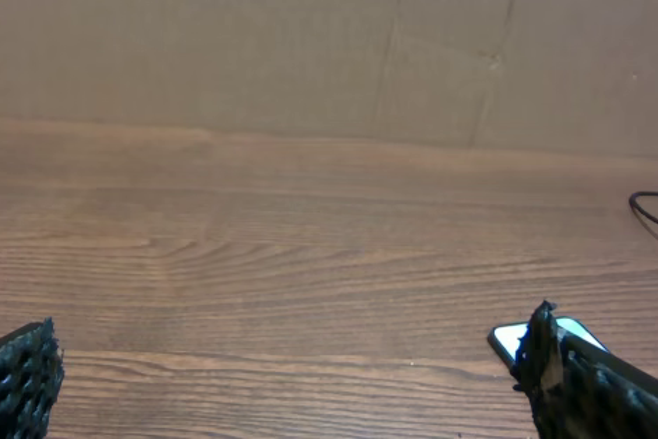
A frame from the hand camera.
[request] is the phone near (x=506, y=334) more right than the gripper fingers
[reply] Yes
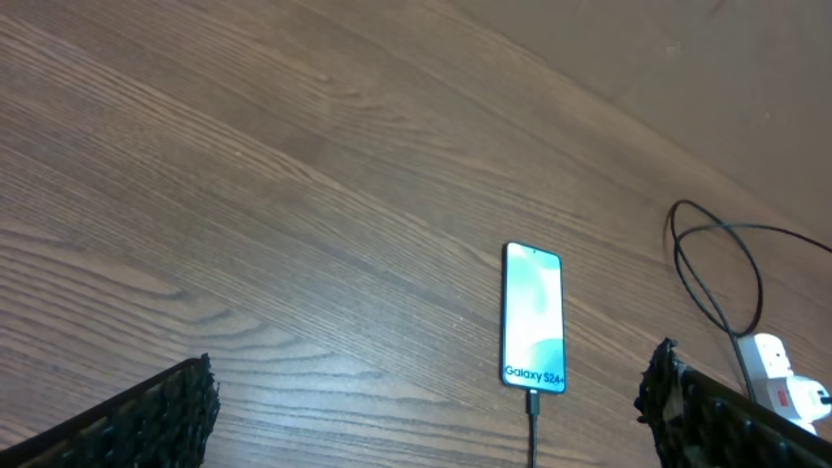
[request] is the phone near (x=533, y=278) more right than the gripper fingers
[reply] Yes
